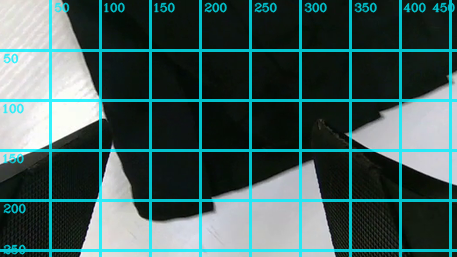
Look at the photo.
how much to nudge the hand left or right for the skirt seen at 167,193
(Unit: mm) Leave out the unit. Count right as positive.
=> -30
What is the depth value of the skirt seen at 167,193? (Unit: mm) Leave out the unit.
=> 221
